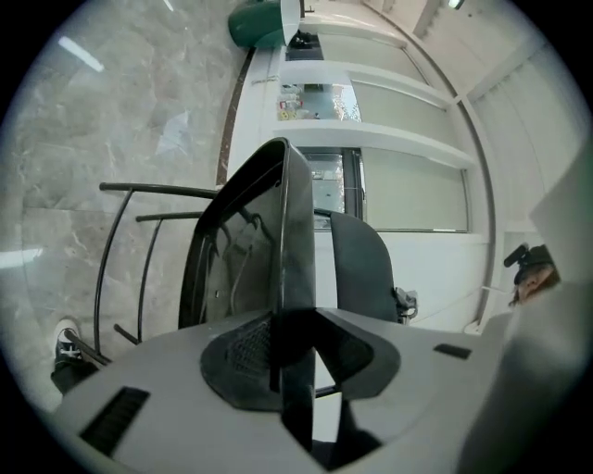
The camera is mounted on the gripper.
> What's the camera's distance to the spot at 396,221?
Approx. 106.2 cm.
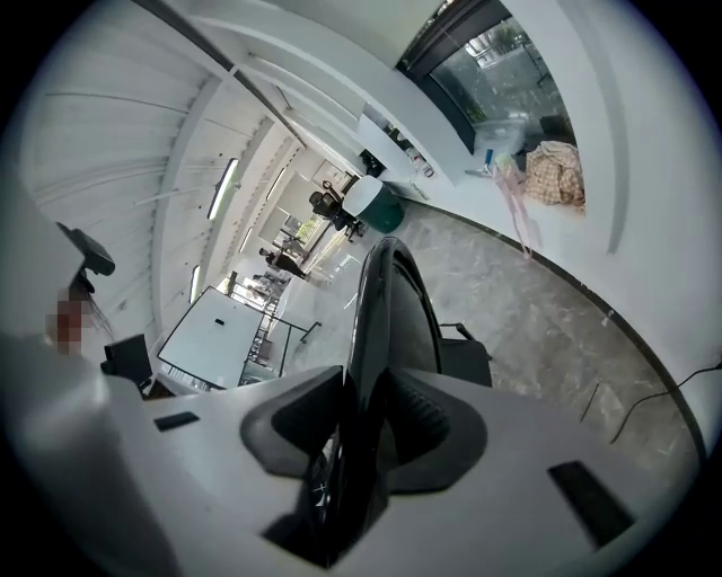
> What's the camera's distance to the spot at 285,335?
Approx. 276.0 cm.
